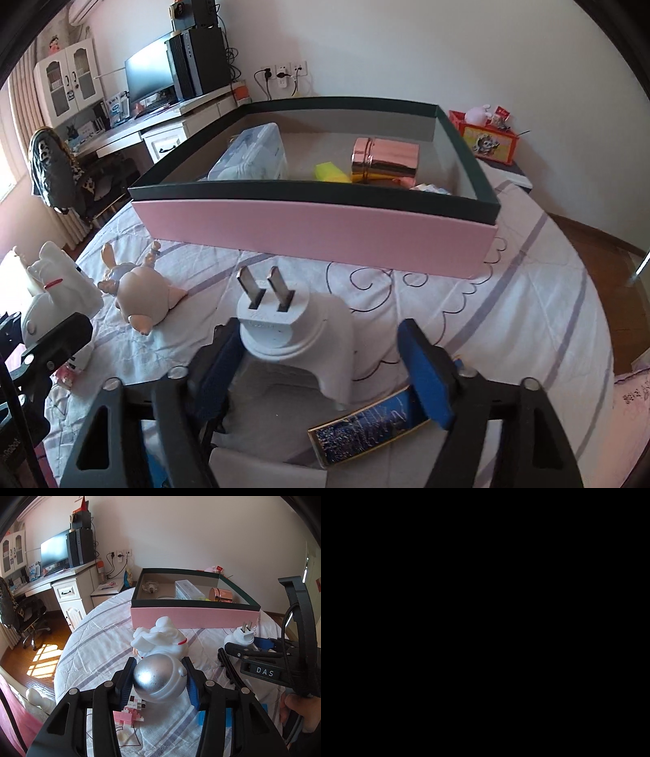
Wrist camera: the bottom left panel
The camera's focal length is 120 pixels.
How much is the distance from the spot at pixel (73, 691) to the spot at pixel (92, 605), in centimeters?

122.8 centimeters

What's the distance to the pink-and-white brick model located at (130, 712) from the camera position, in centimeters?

10.1 centimeters

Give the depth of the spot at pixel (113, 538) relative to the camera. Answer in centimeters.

100.6 centimeters

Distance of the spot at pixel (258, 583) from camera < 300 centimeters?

Yes

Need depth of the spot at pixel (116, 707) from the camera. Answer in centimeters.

6.1 centimeters

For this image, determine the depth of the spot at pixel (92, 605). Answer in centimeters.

110.3 centimeters

